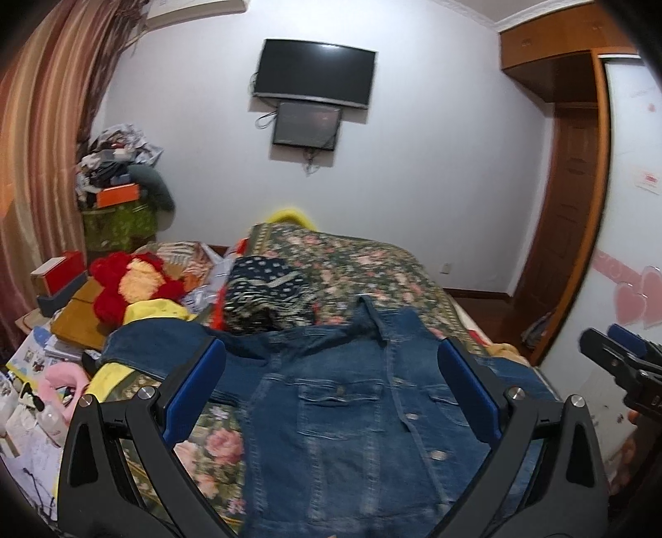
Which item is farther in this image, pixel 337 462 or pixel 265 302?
pixel 265 302

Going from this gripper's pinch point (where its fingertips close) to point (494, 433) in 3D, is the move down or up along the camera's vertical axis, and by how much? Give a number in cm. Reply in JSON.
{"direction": "down", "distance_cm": 2.0}

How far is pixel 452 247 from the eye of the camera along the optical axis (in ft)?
6.105

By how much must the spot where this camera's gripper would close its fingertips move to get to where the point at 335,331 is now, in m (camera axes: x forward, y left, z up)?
(0.357, -0.008, -0.092)

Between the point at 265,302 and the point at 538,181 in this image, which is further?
the point at 538,181

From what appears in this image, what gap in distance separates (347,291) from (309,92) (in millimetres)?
1253

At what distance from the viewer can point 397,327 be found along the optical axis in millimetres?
541

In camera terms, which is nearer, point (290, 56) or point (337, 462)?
point (337, 462)

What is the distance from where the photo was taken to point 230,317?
1.404 feet

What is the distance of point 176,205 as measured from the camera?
1525mm

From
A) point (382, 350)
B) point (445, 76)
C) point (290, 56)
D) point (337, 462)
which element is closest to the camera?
point (337, 462)

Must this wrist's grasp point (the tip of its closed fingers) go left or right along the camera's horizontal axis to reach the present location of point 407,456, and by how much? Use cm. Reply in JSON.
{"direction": "right", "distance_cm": 8.6}

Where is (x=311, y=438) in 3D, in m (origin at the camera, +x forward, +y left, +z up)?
(0.259, 0.024, -0.210)

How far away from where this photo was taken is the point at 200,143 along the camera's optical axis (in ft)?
4.527

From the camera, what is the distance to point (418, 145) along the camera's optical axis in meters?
1.518

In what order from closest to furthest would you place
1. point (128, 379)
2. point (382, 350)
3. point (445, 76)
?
point (128, 379) < point (382, 350) < point (445, 76)

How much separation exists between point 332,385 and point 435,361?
0.775ft

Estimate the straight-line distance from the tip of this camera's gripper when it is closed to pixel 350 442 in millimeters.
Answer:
205

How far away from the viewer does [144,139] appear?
47.52 inches

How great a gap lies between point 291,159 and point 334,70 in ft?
2.162

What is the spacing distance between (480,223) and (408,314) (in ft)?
5.443

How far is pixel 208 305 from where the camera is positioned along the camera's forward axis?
0.589 m

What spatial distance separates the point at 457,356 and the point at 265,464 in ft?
0.889

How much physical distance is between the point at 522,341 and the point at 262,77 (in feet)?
8.142

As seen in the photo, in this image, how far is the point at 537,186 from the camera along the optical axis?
168.4 centimetres

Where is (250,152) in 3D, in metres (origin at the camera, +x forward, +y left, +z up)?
(1.456, 0.522, 0.730)

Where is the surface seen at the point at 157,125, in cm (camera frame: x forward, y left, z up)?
(126.5, 122.8, 99.3)
